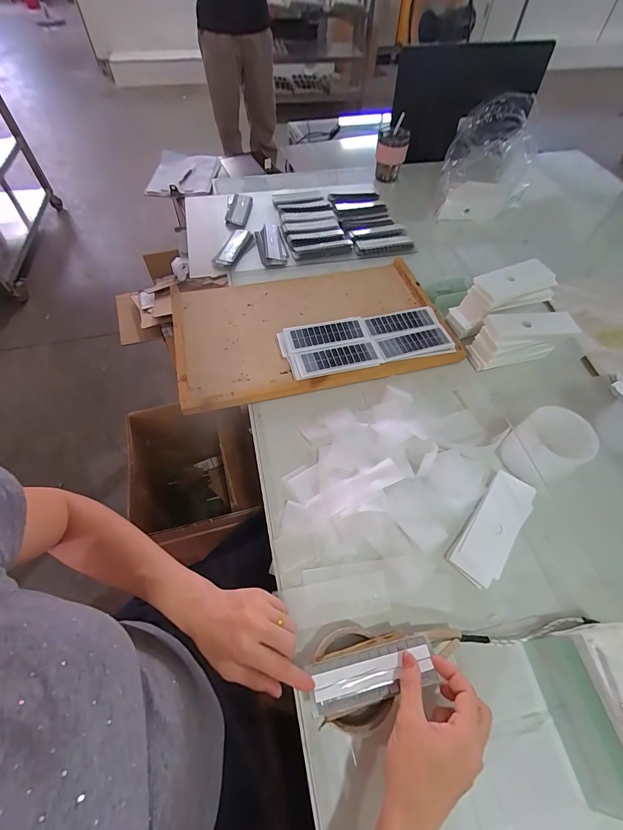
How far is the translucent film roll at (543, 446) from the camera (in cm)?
49.6
